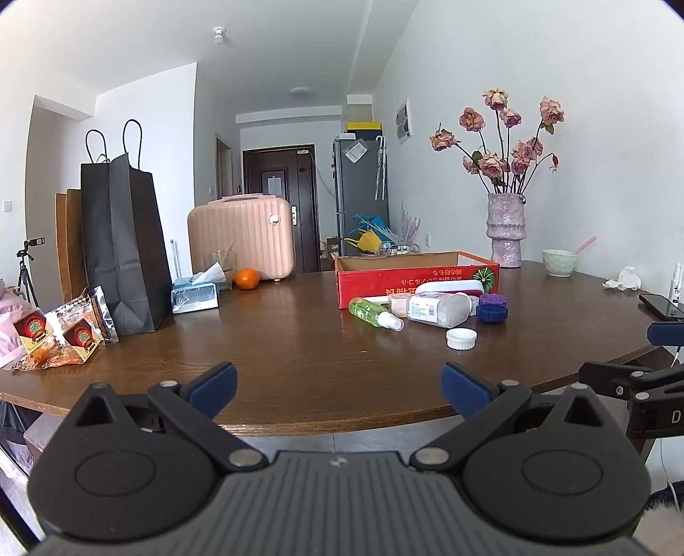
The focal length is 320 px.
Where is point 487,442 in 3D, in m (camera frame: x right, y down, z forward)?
(0.036, 0.038, 0.065)

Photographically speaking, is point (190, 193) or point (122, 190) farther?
point (190, 193)

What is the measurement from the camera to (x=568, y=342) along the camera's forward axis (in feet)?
1.141

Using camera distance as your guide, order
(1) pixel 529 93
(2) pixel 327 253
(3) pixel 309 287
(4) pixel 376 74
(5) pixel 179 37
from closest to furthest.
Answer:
(3) pixel 309 287
(1) pixel 529 93
(5) pixel 179 37
(4) pixel 376 74
(2) pixel 327 253

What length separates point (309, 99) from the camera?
394.6cm

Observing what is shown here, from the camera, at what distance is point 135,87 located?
7.854 feet

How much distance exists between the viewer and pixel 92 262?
17.28 inches

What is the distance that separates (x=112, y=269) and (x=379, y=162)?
318.8 centimetres

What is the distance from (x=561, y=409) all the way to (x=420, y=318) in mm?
410

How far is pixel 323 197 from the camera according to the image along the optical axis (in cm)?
488.6

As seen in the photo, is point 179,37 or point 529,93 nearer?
point 529,93

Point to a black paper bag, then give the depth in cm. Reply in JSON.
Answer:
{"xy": [120, 244], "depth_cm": 45.9}

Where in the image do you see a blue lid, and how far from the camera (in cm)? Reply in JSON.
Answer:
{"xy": [492, 313], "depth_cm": 45.3}

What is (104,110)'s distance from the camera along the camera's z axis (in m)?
2.396

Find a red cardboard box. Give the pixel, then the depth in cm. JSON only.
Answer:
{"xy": [417, 277], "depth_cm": 57.5}

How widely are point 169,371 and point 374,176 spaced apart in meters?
3.255

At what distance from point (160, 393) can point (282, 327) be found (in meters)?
0.421

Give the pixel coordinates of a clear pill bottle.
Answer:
[438, 310]

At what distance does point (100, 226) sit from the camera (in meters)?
0.443

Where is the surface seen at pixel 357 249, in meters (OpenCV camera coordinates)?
(0.182, -0.382, 3.327)

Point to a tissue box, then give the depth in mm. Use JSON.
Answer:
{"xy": [195, 295], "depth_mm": 612}

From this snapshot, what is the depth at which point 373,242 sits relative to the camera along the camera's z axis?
116.87 inches

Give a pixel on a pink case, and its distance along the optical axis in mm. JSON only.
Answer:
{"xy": [242, 238], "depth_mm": 834}
